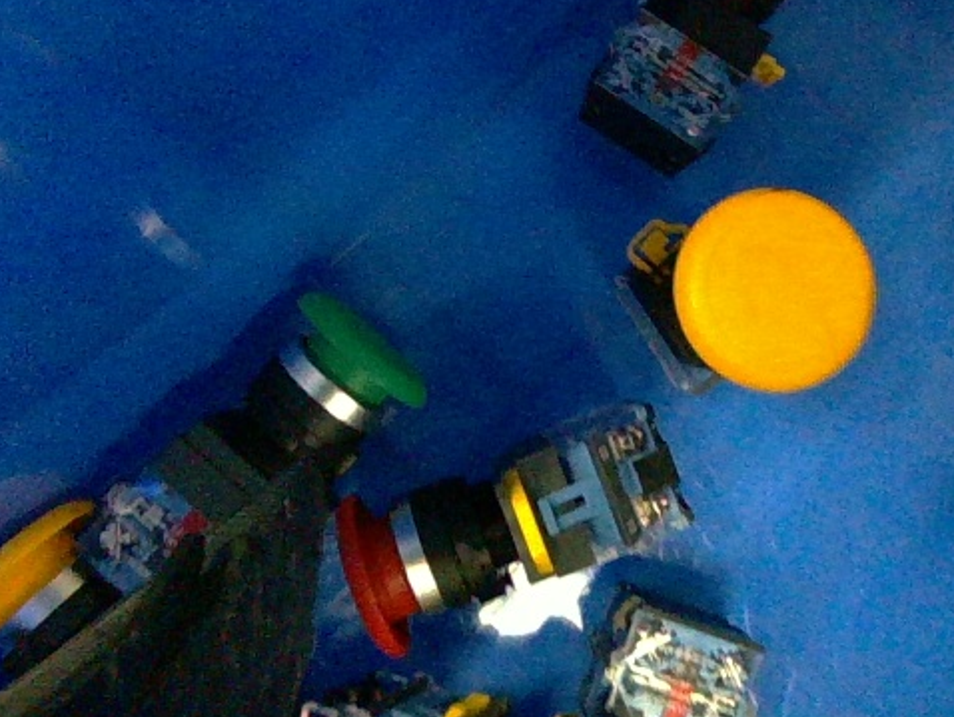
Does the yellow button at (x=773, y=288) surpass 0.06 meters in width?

no

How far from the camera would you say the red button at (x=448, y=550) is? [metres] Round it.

approx. 0.17 meters

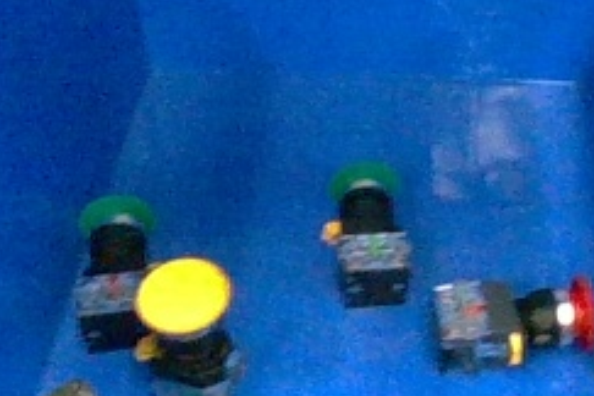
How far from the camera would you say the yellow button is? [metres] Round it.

approx. 0.43 meters

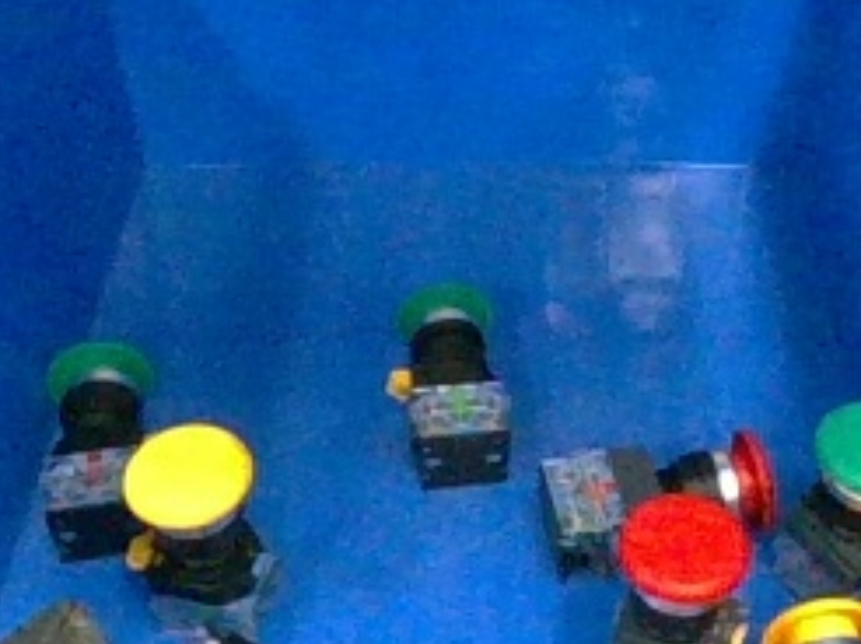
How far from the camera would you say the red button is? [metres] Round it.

approx. 0.42 meters

